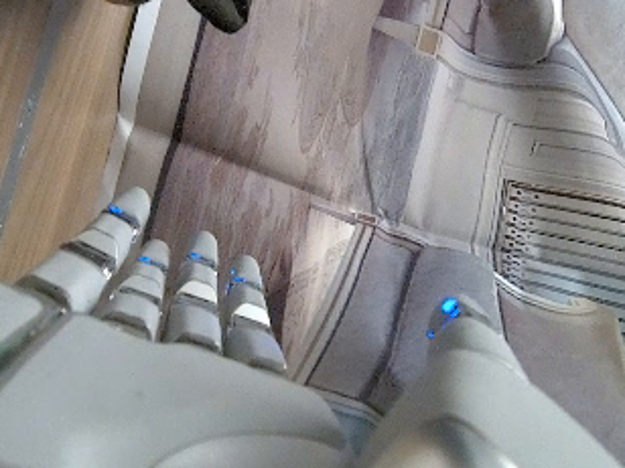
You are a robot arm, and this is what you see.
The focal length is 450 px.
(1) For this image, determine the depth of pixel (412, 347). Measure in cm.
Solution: about 43.2 cm
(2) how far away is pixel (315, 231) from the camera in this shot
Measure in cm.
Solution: about 43.7 cm
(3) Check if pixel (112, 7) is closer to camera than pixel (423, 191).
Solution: yes
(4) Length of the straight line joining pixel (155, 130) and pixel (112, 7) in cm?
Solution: about 10.9 cm
